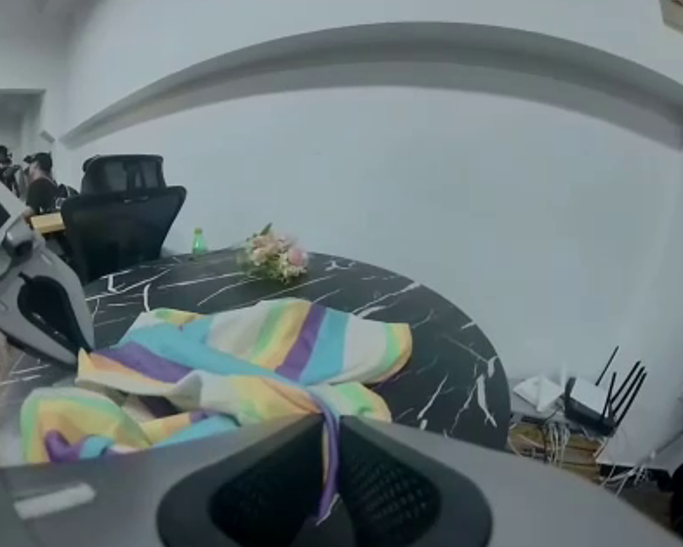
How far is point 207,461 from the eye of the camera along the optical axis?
0.196 ft

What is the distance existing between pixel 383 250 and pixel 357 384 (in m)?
0.800

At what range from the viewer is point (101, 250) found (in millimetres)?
859

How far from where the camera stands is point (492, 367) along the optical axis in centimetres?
34.0

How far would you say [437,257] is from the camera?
36.50 inches

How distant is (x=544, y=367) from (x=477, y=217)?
25.36 inches

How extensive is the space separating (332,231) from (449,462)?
103.1cm

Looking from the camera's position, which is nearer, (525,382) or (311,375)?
(311,375)

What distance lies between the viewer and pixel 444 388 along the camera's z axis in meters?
0.295

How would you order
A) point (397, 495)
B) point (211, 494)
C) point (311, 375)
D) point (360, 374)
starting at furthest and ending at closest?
point (360, 374), point (311, 375), point (397, 495), point (211, 494)

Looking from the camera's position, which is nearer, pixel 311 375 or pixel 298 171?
pixel 311 375

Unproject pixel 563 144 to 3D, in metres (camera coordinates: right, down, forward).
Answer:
(0.718, -0.425, 0.659)

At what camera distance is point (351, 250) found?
1054 millimetres

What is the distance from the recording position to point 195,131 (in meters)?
1.250

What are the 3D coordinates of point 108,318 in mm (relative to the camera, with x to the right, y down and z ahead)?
(-375, 69, 335)

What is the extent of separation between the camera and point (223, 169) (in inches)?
48.26

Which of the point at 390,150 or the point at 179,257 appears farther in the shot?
the point at 390,150

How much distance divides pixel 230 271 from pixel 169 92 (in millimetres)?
1533

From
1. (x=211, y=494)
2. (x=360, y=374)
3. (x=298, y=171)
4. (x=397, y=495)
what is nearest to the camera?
(x=211, y=494)

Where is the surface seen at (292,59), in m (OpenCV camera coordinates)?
(-0.202, -0.914, 0.942)

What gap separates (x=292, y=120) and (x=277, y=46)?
31.2 centimetres

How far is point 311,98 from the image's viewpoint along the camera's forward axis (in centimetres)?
95.8

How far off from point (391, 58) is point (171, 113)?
4.363ft
